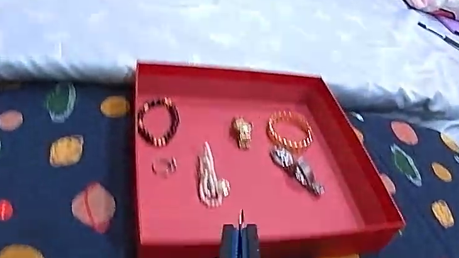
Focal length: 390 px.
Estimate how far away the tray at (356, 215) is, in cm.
41.5
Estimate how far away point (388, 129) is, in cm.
54.8
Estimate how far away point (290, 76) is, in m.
0.493
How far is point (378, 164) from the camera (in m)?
0.475
